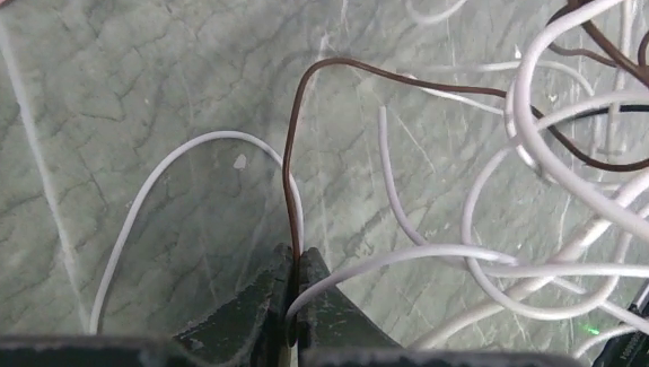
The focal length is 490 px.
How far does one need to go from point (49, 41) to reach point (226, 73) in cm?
4.3

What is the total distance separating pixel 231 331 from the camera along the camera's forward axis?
0.082 meters

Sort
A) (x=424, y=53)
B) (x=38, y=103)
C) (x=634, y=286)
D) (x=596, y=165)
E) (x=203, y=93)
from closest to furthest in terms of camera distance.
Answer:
1. (x=38, y=103)
2. (x=203, y=93)
3. (x=424, y=53)
4. (x=596, y=165)
5. (x=634, y=286)

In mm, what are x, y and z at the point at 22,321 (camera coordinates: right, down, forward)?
(-71, 32, 111)

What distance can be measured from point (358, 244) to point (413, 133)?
0.045 meters

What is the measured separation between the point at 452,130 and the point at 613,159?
5.74 inches

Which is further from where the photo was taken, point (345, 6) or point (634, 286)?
point (634, 286)

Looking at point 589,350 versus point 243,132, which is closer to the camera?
point 243,132

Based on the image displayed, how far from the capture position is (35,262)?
112mm

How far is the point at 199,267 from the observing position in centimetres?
13.6

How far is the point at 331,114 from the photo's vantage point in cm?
15.5

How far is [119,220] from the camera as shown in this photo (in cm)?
12.1

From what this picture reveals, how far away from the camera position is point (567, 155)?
25.4cm

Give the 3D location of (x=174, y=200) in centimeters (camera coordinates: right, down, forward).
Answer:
(-4.0, 0.5, 12.9)

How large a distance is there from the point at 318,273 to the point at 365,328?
3.2 cm

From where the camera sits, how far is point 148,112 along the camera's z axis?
0.400 ft

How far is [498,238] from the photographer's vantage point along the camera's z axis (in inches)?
8.67
